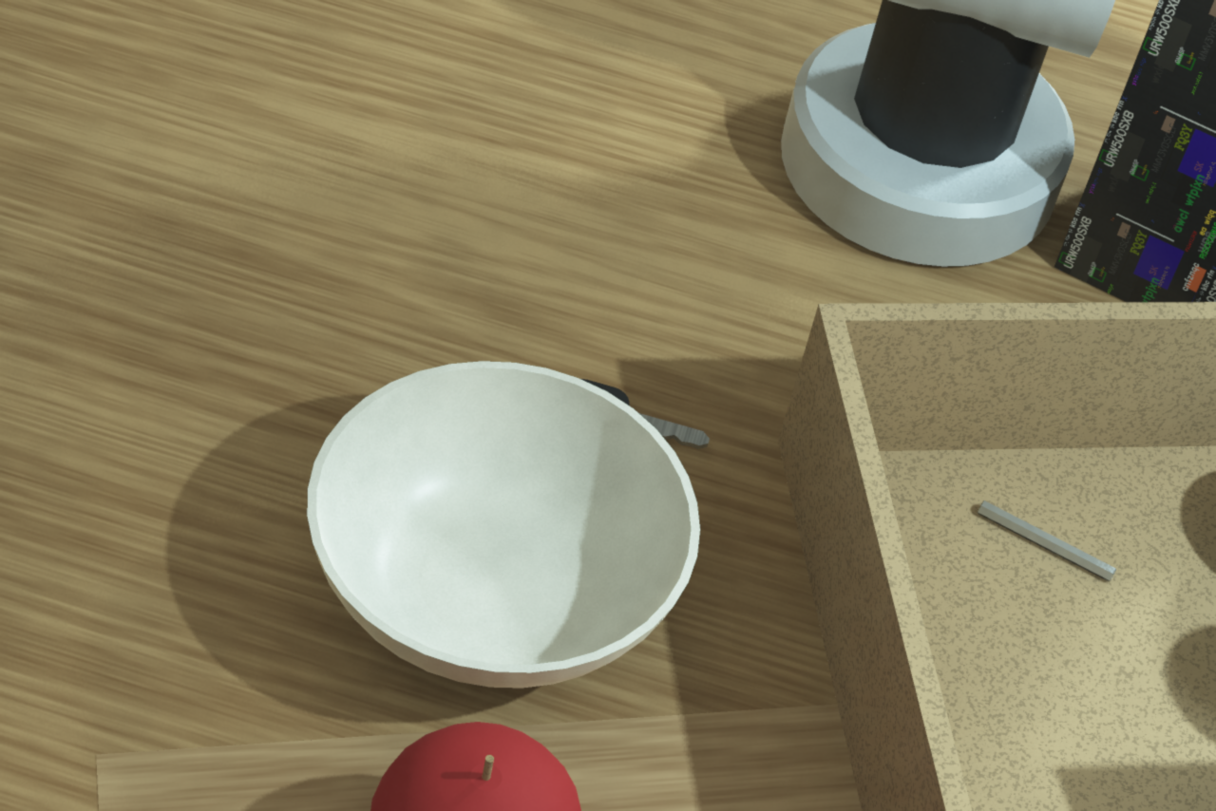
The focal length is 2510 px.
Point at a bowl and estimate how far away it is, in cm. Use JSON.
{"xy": [502, 522], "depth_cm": 88.2}
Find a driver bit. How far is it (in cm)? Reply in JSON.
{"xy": [1047, 540], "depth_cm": 90.6}
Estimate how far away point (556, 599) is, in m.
0.863
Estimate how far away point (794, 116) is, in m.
1.005
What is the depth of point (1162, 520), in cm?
92.6
